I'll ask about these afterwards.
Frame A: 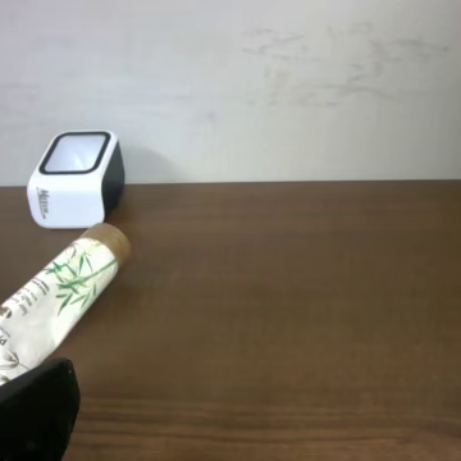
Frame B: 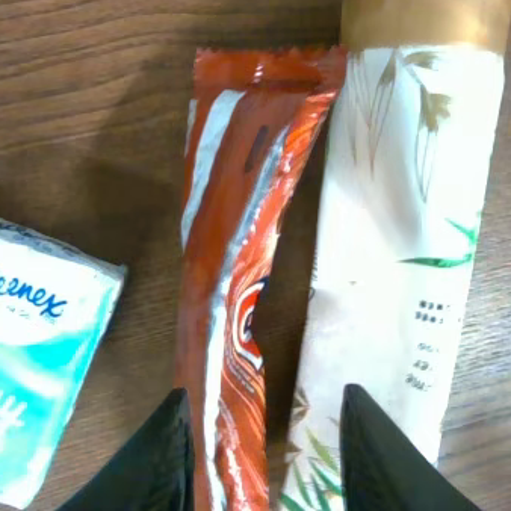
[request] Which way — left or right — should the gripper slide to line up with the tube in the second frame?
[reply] Right.
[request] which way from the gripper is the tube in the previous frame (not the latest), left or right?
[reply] Left.
